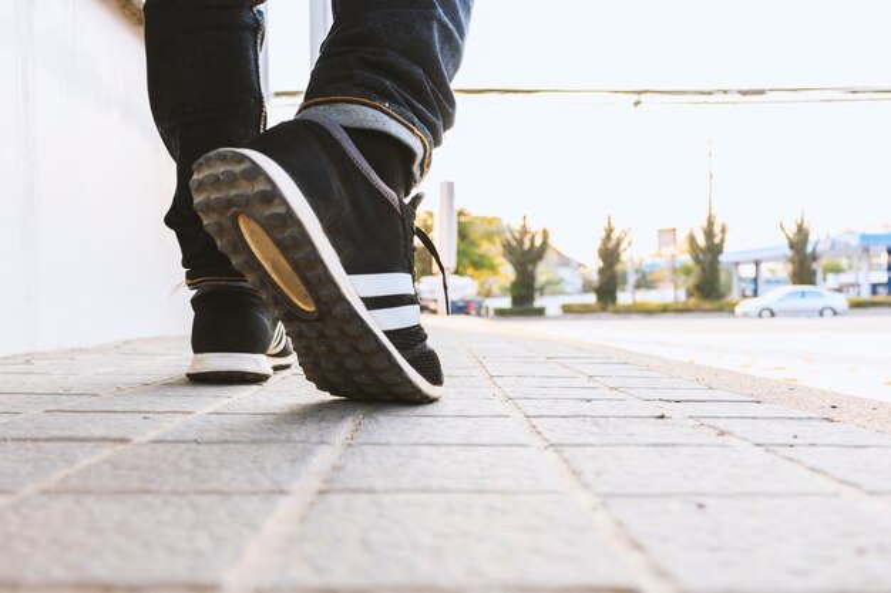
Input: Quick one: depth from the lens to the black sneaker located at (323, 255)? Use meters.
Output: 0.891 m
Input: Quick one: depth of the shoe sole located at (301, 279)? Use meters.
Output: 0.892 m
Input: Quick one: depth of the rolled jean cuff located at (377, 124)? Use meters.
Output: 0.949 m
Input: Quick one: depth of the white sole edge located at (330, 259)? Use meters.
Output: 0.897 m
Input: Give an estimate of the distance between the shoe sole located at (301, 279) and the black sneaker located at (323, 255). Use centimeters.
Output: 2.6 cm
